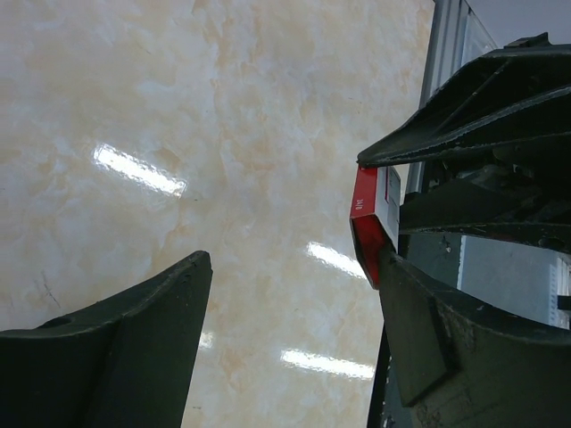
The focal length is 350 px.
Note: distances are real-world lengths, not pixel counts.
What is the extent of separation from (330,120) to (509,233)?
0.237 meters

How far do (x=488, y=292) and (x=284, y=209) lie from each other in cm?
39.7

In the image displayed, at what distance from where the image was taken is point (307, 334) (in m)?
0.317

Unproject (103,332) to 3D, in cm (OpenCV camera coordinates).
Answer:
(-3.7, 2.3, 6.9)

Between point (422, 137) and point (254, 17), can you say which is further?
point (254, 17)

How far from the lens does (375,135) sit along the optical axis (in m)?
0.408

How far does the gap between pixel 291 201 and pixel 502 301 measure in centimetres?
44.2

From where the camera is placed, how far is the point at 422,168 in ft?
1.489

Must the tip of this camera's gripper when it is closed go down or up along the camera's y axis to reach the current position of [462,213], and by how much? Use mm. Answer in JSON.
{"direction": "up", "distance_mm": 20}

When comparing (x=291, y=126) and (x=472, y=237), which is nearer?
(x=291, y=126)

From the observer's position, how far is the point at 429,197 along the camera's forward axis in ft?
0.646

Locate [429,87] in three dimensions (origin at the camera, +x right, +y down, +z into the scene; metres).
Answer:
(0.199, -0.180, 0.493)

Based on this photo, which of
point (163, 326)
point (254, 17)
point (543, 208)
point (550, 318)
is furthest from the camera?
point (550, 318)

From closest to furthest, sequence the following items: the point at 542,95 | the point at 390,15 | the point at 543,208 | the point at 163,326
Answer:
the point at 163,326, the point at 542,95, the point at 543,208, the point at 390,15

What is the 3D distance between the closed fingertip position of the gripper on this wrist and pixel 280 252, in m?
0.159

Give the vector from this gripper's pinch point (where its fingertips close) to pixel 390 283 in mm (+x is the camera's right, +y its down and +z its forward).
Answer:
(35, 6, -23)

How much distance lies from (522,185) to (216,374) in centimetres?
23.6

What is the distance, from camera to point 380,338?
37.8 cm

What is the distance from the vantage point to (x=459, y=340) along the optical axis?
0.237ft

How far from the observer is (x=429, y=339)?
8.8cm

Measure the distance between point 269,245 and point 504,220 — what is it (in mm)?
185

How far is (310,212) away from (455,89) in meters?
0.183

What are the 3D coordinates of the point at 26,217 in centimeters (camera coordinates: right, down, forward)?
(-15.3, 0.2, 20.0)

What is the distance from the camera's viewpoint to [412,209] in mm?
193

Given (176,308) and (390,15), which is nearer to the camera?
(176,308)

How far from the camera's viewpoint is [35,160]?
20.5 centimetres

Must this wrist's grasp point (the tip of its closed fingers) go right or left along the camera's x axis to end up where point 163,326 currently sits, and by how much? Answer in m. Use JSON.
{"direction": "left", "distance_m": 0.037}
